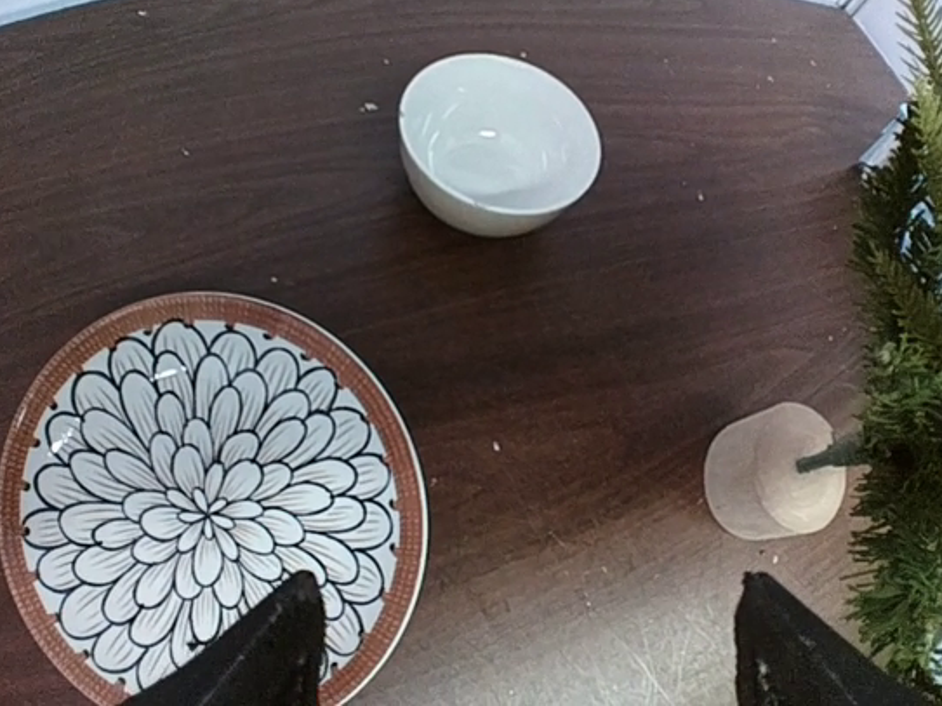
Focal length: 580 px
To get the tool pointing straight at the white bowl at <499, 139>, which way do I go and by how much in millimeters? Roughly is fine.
left by 21, up by 34
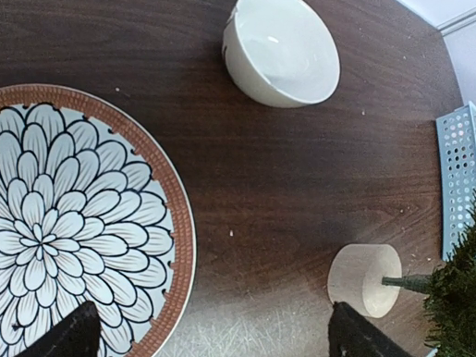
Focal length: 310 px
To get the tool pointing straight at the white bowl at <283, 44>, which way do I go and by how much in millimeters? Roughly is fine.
right by 68, up by 73
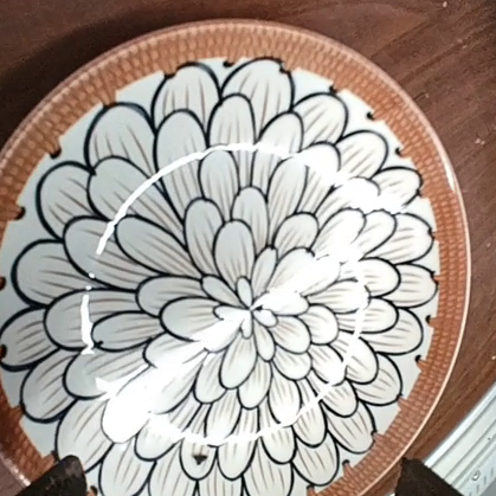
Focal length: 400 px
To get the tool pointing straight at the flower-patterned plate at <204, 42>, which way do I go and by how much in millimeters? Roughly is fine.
left by 12, up by 108
